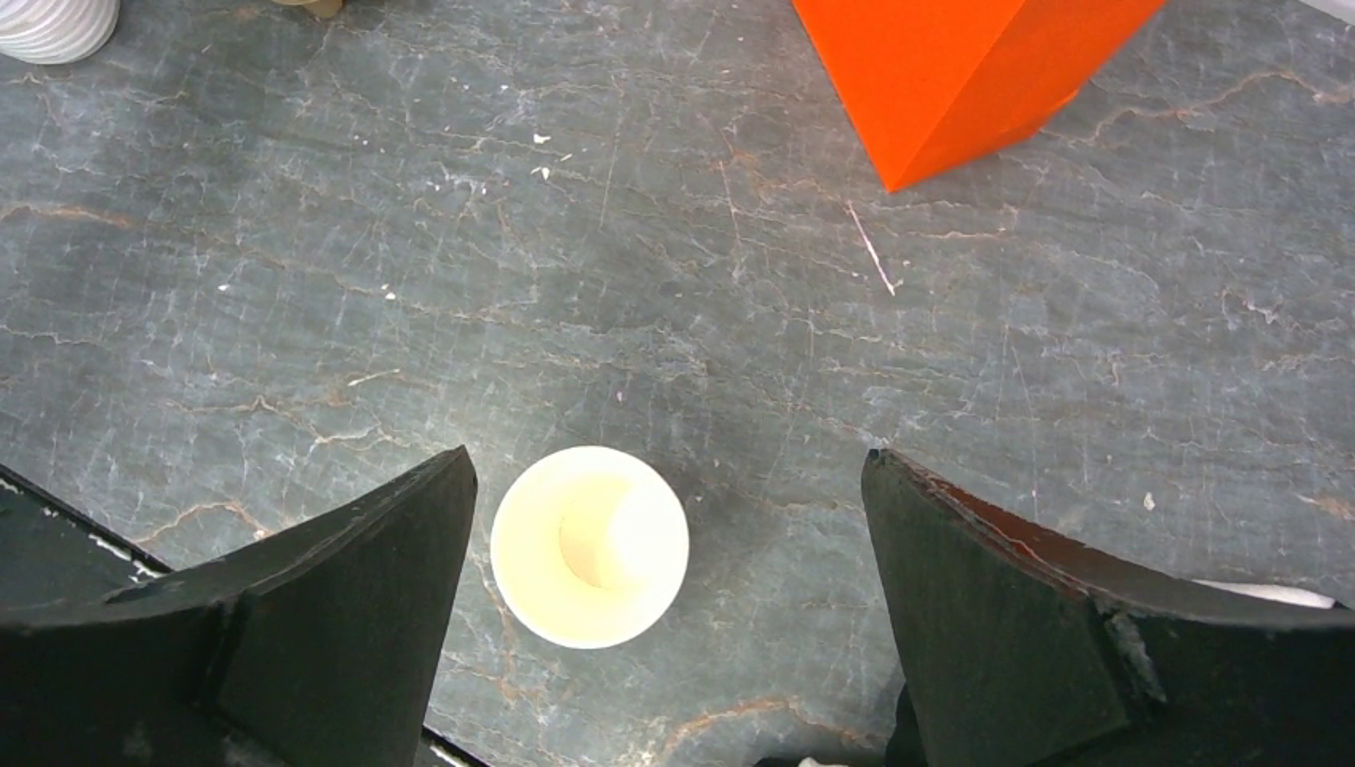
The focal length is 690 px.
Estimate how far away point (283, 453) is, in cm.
42.6
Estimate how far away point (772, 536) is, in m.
0.417
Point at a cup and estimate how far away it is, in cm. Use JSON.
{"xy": [590, 544], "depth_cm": 35.0}
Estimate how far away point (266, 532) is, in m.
0.418
